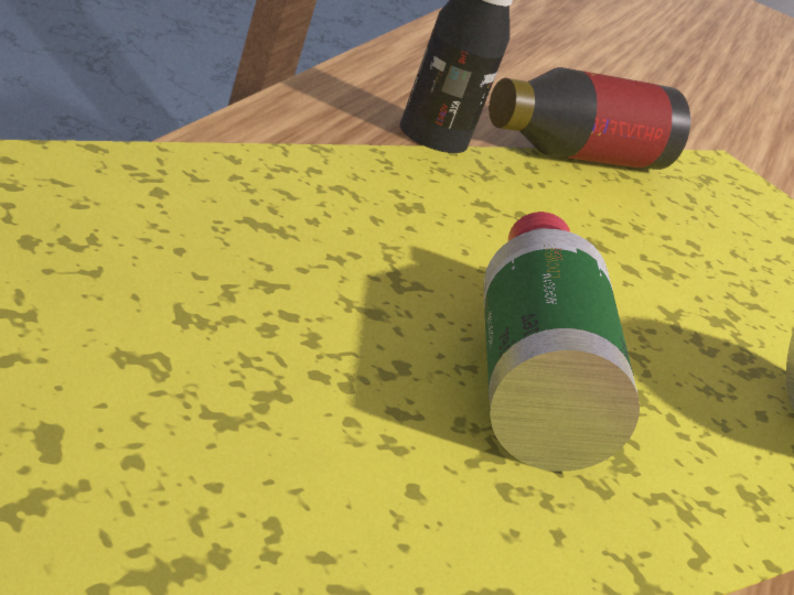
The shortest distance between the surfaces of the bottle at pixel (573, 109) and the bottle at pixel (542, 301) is 15.9 centimetres.
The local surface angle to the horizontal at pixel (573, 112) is 69°.
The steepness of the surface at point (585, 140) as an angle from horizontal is 79°.
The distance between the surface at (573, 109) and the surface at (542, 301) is 27.3 centimetres.
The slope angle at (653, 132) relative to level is 75°.
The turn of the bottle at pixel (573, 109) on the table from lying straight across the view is 22°.
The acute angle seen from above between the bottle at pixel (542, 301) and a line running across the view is 88°.
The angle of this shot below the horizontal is 29°.
